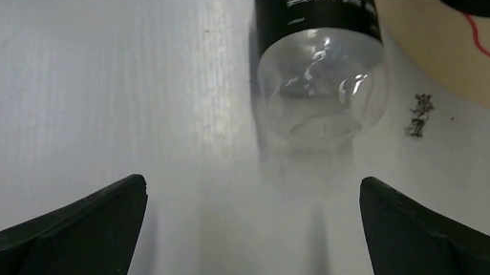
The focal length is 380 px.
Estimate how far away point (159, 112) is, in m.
0.21
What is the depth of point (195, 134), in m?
0.21
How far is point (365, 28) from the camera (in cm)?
16.4
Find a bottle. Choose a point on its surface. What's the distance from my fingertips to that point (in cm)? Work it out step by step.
Where the fingertips would meet: pixel (250, 184), depth ≈ 14.9 cm
Bottle: pixel (324, 77), depth ≈ 16.2 cm
Ahead = object depth - fingertip depth = 16.2 - 14.9 = 1.3 cm
Right of the fingertips ≈ 3.1 cm
Down from the fingertips ≈ -4.4 cm
Distance = √(ahead² + right² + down²) = √(1.3² + 3.1² + (-4.4)²) = 5.5 cm
